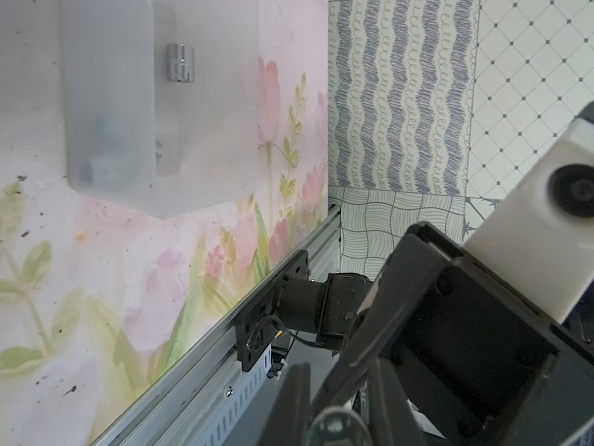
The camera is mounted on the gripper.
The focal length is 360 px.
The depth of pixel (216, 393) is 407 millimetres.
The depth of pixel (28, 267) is 220 millimetres.
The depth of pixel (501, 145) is 612 millimetres.
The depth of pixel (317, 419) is 77 millimetres.
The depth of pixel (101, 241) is 258 millimetres.
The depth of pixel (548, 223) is 131 millimetres.
